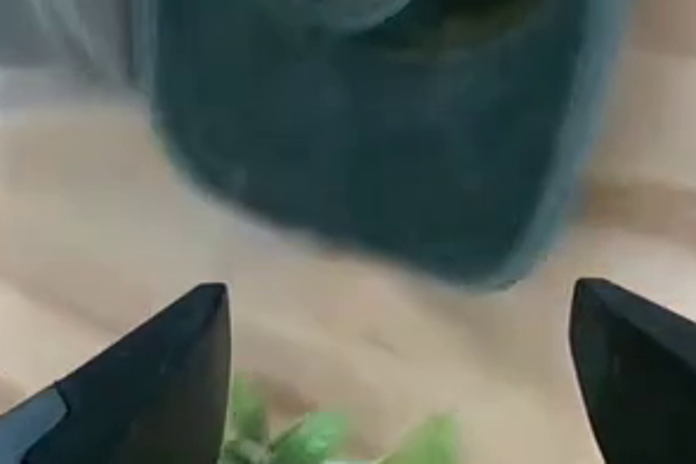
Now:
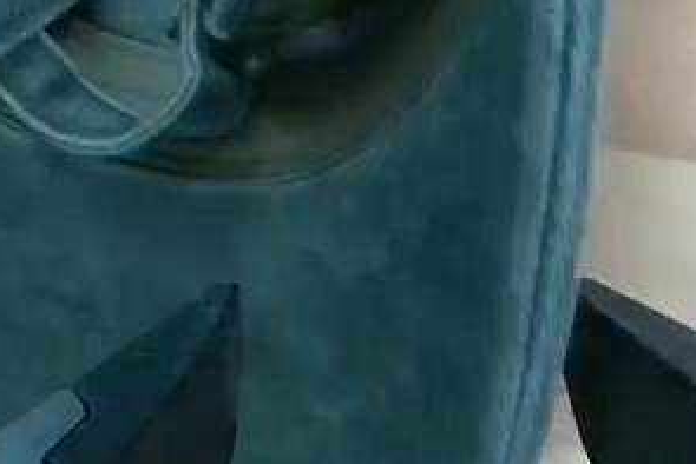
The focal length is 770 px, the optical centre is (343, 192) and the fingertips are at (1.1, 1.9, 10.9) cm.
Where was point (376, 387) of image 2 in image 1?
[493, 169]
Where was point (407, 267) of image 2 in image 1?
[518, 102]
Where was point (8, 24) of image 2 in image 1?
out of view
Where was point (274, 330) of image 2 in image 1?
[439, 137]
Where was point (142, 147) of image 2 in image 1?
[369, 29]
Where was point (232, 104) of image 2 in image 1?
[429, 6]
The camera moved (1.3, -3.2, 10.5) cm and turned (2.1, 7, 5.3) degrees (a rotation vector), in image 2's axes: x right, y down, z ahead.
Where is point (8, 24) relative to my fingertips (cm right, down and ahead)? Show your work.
Same point in image 1: out of view, so can't triangulate
Estimated depth ≈ 15.6 cm
Right of the camera = (x - centre x) · depth / focal length = (8 - 343) · 15.6 / 770 = -6.8 cm
Down from the camera = (y - centre y) · depth / focal length = (24 - 192) · 15.6 / 770 = -3.4 cm
From the fingertips = (right, down, depth) - fingertips = (-6.8, -3.4, 15.6) - (1.1, 1.9, 10.9) = (-7.9, -5.3, 4.7) cm
Between the fingers? no
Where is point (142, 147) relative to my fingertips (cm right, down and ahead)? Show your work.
Same point in image 1: (369, 29)
Lens distortion: small
Without the rotation = (369, 29) rotated by (-2.1, -7, -5.3) degrees = (261, 60)
Parallax in x = 261 - 142 = 119 px
Pixels from centre = 261 - 343 = -82 px
Depth = (focal length · move right - pixels from centre · move ahead) / parallax = (770 · 1.3 - (-82) · 10.5) / 119 = (1001 - (-861)) / 119 = 1862 / 119 = 15.6 cm
Right of the camera = (x - centre x) · depth / focal length = (142 - 343) · 15.6 / 770 = -4.1 cm
Down from the camera = (y - centre y) · depth / focal length = (147 - 192) · 15.6 / 770 = -0.9 cm
From the fingertips = (right, down, depth) - fingertips = (-4.1, -0.9, 15.6) - (1.1, 1.9, 10.9) = (-5.2, -2.8, 4.7) cm
Between the fingers? no
